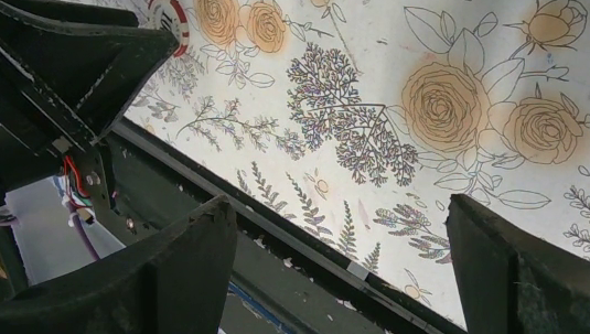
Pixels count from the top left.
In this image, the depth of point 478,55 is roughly eighteen centimetres.
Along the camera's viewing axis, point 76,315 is seven centimetres out.
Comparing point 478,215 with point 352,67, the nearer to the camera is point 478,215.
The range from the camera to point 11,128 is twenty-four centimetres.
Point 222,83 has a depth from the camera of twenty-nine centimetres.
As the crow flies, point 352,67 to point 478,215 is twelve centimetres.
